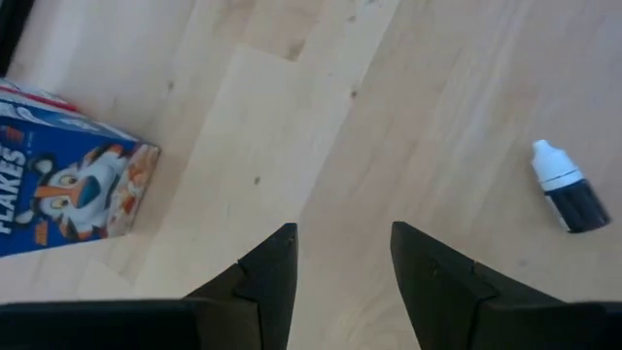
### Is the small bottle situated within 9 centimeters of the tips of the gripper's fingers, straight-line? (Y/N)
N

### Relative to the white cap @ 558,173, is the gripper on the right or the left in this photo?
Left

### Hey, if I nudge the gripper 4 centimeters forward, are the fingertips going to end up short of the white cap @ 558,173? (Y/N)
Y

